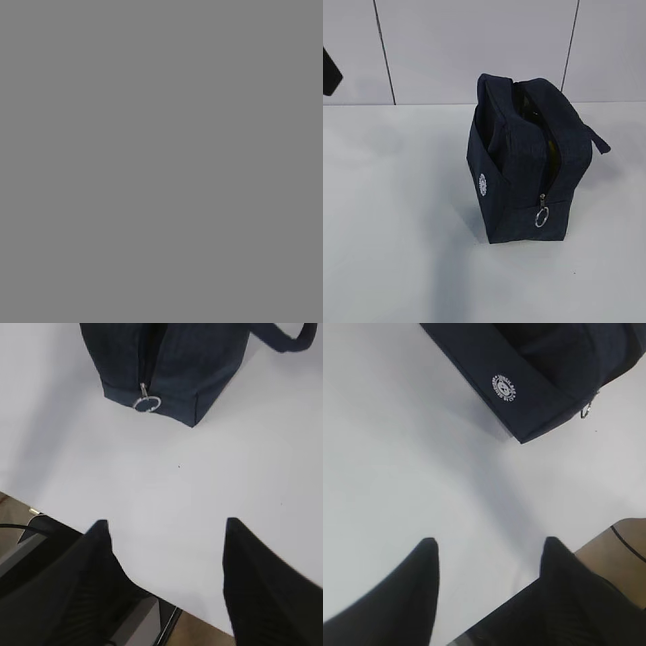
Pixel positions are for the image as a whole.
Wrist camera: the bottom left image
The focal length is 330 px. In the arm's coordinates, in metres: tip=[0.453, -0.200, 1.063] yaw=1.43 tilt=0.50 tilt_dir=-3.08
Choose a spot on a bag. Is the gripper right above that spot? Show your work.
Bag: pixel (181, 356)
Spot straight below the gripper: (187, 506)
Error right in the image ~ 0.001 m
Error up in the image ~ 0.120 m
Image right, in the arm's axes = (cos(yaw), sin(yaw)) = (cos(1.43), sin(1.43)) = (0.140, 0.990)
Image up, in the arm's axes = (-sin(yaw), cos(yaw)) = (-0.990, 0.140)
Move = error right * image right + error up * image up = 0.001 * (0.140, 0.990) + 0.120 * (-0.990, 0.140) = (-0.119, 0.018) m
New position = tip + move = (0.453, -0.200) + (-0.119, 0.018) = (0.334, -0.182) m
Distance to move = sqrt((-0.119)**2 + 0.018**2) = 0.120 m
Lined up (within 0.02 m)? 0.120 >= 0.02, so no
